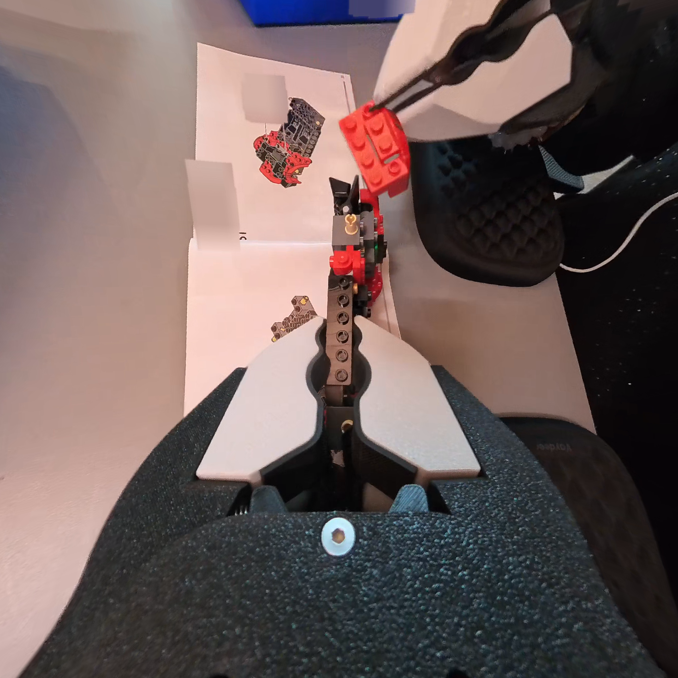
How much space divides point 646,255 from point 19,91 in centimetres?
41.9

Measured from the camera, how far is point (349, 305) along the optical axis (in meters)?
0.122

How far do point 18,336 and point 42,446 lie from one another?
0.187ft

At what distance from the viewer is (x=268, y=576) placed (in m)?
0.045

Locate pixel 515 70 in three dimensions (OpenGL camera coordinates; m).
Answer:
(0.071, 0.108, -0.115)

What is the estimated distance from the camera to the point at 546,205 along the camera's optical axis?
0.235 meters

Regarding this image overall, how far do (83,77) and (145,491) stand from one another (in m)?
0.289

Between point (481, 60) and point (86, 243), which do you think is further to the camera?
point (86, 243)

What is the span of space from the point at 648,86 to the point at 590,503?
284 mm

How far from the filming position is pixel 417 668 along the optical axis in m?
0.037

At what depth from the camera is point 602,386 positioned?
20.1 cm

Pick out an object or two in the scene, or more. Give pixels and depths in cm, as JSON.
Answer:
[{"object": "open instruction booklet", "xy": [235, 293], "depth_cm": 17.1}]

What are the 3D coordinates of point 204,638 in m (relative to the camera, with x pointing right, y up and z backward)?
(-0.019, -0.042, -0.040)

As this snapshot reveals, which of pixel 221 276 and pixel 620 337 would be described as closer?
pixel 221 276

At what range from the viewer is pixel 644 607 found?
14.8cm

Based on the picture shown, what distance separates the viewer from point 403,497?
59 mm

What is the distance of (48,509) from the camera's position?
0.407ft

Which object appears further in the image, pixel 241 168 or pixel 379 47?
pixel 379 47
